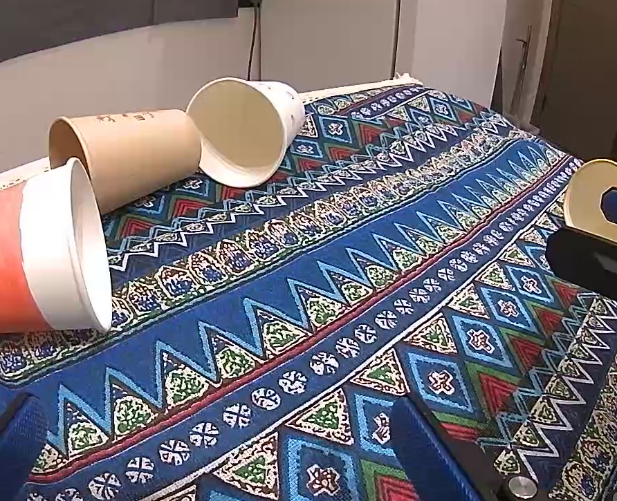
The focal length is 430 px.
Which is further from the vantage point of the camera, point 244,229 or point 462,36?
point 462,36

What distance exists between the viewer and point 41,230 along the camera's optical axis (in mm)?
132

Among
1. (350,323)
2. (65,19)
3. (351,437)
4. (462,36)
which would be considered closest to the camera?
(351,437)

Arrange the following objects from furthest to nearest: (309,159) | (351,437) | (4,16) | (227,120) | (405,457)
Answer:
(4,16)
(309,159)
(227,120)
(351,437)
(405,457)

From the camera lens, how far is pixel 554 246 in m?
0.140

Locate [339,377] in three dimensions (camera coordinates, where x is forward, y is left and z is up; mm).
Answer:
(176, -15, -53)

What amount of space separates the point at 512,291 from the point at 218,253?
0.174 metres

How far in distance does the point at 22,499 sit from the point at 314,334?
0.143 meters

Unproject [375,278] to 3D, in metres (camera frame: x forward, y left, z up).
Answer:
(0.231, -0.037, -0.015)

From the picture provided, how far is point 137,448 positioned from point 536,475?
16.3cm

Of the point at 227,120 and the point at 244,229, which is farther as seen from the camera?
the point at 227,120

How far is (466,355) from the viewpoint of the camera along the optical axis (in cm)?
19.3

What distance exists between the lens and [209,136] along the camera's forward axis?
287mm

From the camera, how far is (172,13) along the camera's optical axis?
89.0 centimetres

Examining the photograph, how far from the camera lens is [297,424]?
6.15 inches

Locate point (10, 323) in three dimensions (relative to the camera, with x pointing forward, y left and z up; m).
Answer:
(0.141, 0.119, -0.029)

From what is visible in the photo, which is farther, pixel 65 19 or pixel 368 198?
pixel 65 19

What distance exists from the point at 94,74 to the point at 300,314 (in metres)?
0.908

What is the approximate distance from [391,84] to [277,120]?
35.2 centimetres

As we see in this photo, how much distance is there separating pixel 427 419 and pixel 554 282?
0.203m

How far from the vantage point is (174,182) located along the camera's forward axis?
0.907 feet

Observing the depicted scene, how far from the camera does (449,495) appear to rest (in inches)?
3.10

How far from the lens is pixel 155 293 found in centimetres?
20.2
